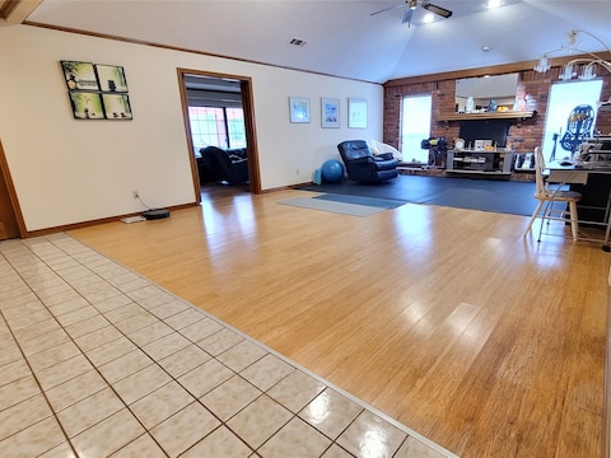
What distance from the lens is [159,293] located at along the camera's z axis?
2598 mm

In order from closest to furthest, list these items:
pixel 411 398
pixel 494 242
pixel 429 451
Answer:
pixel 429 451, pixel 411 398, pixel 494 242

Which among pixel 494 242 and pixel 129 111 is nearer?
pixel 494 242

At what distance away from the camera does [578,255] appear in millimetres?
2766

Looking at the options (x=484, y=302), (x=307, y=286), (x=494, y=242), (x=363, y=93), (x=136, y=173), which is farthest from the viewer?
(x=363, y=93)

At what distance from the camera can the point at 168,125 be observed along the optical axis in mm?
5240

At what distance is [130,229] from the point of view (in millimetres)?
4475

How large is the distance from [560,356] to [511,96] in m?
7.00

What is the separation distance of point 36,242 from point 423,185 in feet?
20.6

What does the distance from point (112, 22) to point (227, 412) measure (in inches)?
189

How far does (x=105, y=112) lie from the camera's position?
15.3ft

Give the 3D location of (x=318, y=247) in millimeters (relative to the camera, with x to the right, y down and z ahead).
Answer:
(157, 188, 3382)

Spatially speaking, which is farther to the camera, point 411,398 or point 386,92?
point 386,92

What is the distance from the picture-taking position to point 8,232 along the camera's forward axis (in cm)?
435

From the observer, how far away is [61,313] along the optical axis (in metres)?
2.43

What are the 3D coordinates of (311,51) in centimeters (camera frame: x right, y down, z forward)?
(14, -329, 619)

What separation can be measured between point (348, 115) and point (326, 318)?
22.5 feet

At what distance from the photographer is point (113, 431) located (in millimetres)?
1425

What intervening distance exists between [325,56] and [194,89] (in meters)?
4.05

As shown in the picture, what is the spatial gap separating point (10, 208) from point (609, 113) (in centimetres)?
932

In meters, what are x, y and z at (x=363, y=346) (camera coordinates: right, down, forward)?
(0.32, 0.64, 1.79)

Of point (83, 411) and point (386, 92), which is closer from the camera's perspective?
point (83, 411)

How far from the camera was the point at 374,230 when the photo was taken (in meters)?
3.82
